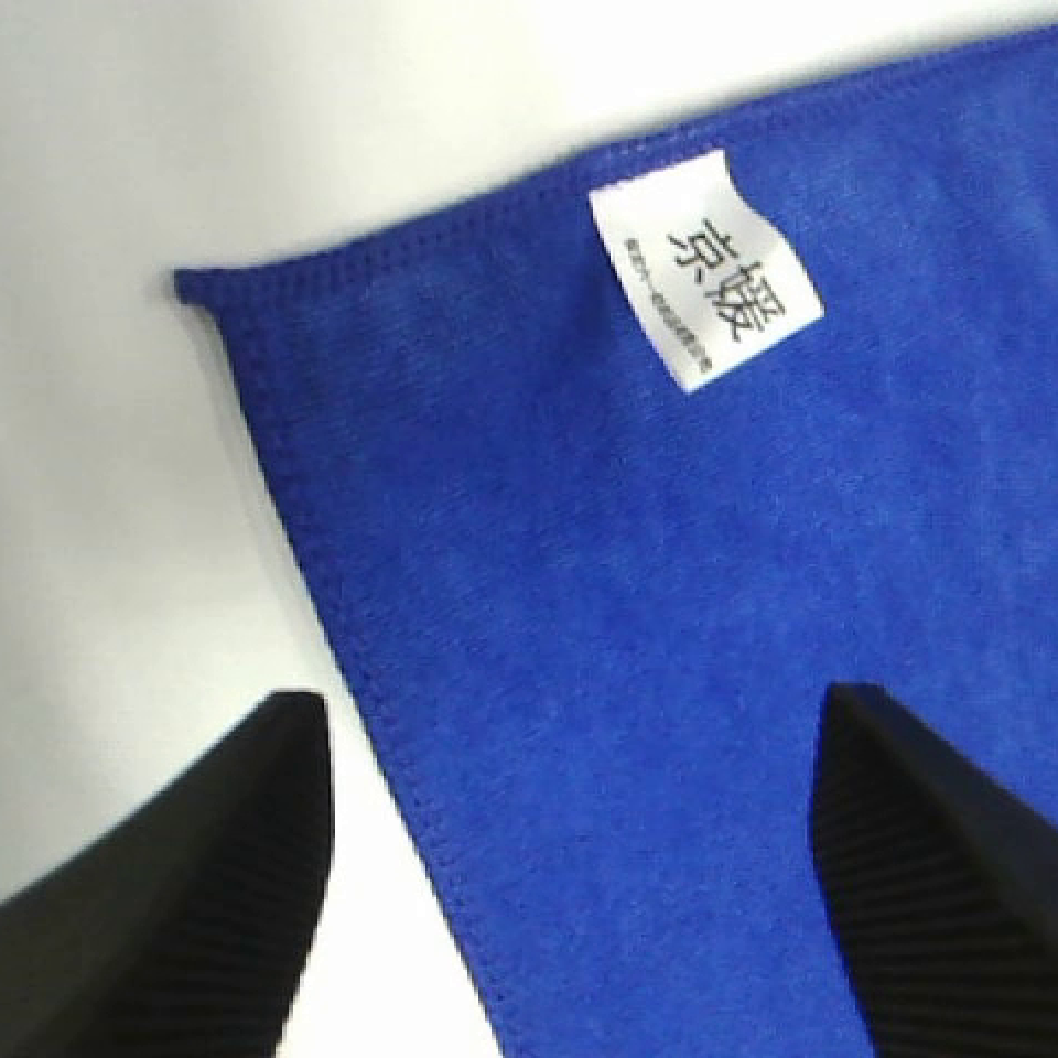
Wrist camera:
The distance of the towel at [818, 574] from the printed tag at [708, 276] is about 0.06 meters.
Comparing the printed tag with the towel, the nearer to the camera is the printed tag.
